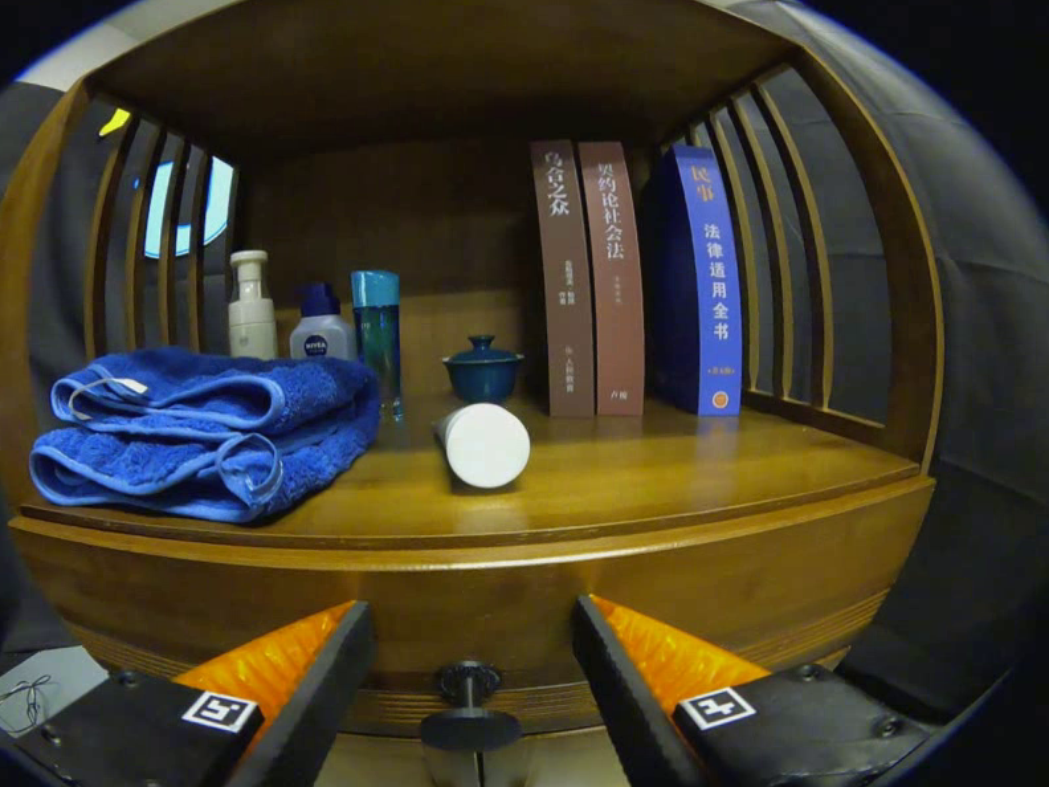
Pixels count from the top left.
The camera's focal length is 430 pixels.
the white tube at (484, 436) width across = 0.035 m
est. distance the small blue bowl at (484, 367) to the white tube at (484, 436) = 0.187 m
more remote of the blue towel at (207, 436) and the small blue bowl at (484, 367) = the small blue bowl
